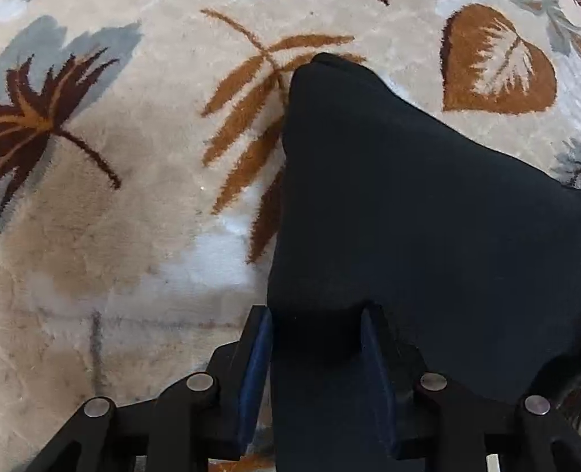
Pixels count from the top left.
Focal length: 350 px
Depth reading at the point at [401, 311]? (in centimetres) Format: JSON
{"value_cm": 12.0}

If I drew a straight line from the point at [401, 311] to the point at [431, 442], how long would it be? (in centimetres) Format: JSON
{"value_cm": 6.2}

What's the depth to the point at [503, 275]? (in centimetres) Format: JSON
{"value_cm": 12.4}

